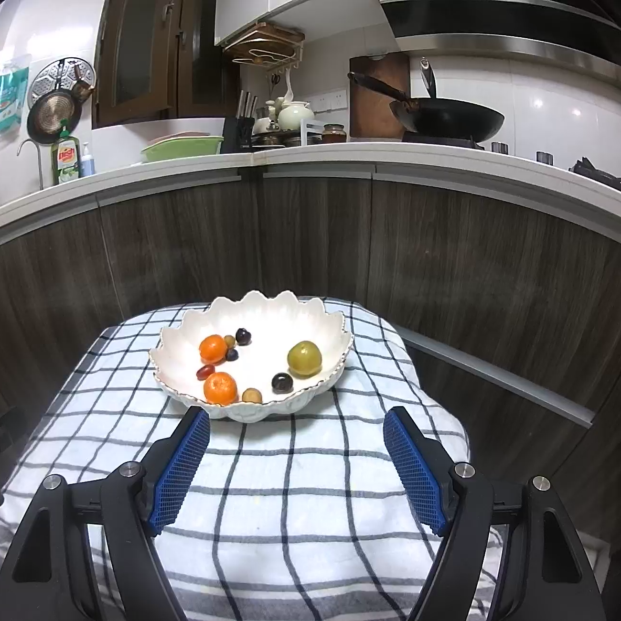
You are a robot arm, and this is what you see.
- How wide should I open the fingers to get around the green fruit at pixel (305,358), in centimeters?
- Somewhere near 4.7 cm.
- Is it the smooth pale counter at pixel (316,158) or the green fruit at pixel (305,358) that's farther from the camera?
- It would be the smooth pale counter.
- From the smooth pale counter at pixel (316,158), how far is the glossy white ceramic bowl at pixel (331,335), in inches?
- approx 15.9 in
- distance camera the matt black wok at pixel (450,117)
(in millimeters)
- Depth: 478 mm.
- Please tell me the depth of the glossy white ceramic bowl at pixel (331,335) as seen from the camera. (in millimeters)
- Looks like 439 mm.
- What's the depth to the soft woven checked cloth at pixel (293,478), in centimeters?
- Roughly 27.5 cm.
